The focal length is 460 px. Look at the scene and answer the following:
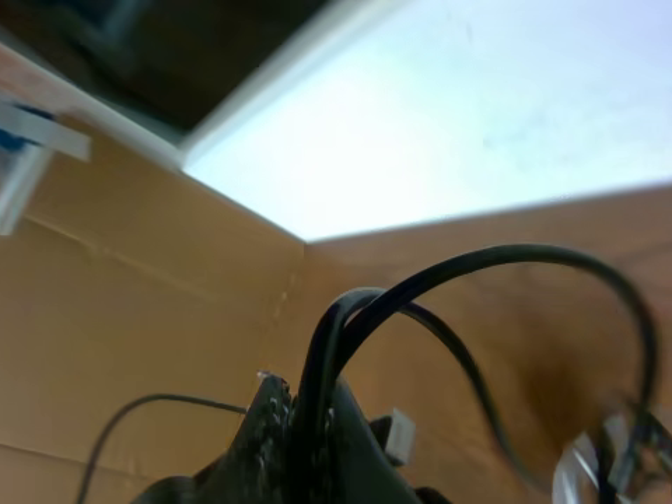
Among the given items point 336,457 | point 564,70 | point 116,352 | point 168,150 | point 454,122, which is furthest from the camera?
point 168,150

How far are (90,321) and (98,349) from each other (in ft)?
0.187

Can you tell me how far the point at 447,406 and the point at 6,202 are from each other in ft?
2.669

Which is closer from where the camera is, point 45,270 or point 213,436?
point 45,270

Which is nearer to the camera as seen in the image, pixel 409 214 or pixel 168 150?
pixel 409 214

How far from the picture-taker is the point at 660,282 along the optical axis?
0.480 m

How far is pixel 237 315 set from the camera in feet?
3.351

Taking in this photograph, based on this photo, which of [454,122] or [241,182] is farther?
[241,182]

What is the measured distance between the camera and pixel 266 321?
1064mm

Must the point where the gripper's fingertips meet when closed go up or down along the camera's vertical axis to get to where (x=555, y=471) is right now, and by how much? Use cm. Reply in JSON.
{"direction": "down", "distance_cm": 18.7}

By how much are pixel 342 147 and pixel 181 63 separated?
0.346 metres

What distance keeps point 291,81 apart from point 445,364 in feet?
1.419

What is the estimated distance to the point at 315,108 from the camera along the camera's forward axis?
61.7 centimetres

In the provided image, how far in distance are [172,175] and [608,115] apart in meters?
0.786

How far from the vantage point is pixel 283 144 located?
73.4 centimetres

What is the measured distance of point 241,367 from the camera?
1022mm

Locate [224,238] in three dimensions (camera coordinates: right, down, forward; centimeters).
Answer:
(-25.3, -3.0, 101.4)

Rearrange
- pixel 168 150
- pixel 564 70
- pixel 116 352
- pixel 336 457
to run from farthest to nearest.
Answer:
1. pixel 168 150
2. pixel 116 352
3. pixel 564 70
4. pixel 336 457

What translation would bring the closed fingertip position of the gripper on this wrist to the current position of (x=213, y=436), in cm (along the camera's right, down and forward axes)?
(-26.1, 36.8, 87.9)

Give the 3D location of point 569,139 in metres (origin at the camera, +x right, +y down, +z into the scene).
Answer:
(0.256, -0.125, 0.521)

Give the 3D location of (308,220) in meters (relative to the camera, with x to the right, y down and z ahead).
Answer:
(-0.062, -0.070, 1.008)

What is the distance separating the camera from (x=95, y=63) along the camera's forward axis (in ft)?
2.810

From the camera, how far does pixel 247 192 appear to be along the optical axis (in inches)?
38.56

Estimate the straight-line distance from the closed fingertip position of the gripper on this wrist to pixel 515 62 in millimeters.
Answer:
448

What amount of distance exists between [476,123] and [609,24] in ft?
0.573

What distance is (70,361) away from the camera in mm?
817

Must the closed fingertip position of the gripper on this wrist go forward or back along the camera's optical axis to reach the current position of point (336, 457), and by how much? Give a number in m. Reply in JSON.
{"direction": "back", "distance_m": 0.019}
